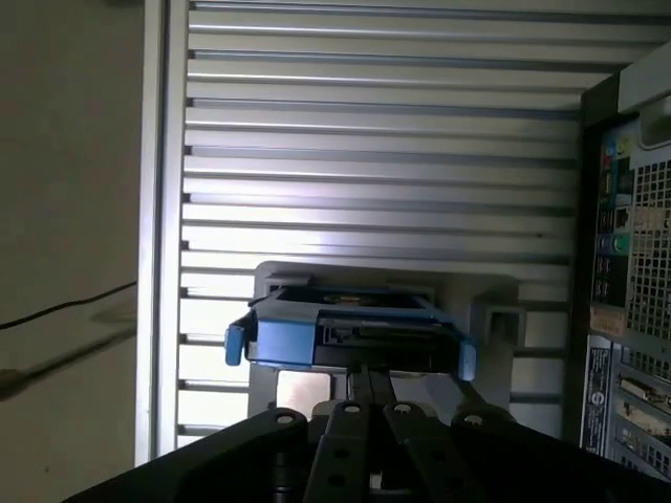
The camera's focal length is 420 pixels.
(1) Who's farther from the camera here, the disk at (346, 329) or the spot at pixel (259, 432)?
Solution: The disk at (346, 329)
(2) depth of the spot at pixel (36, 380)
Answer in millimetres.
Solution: 1168 mm
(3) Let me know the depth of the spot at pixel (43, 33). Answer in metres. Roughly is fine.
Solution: 1.13 m
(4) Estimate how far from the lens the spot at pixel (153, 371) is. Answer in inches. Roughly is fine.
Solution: 14 in
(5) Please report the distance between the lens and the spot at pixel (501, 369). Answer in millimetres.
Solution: 339 mm
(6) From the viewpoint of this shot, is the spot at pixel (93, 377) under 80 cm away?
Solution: Nope
